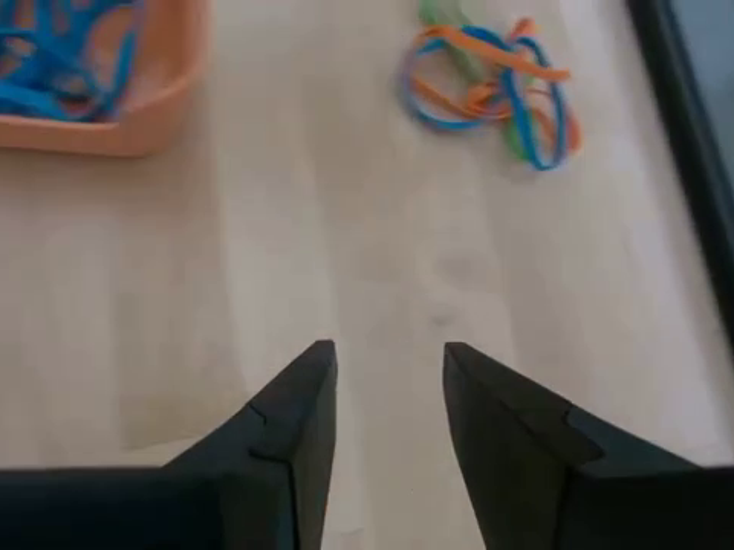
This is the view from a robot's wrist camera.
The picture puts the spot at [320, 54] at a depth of 26 centimeters.
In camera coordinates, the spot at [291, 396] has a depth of 8 centimeters.
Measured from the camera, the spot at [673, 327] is 31 centimeters away.
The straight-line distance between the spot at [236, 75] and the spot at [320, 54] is 5 centimeters.
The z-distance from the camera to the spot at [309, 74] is 25 centimeters.
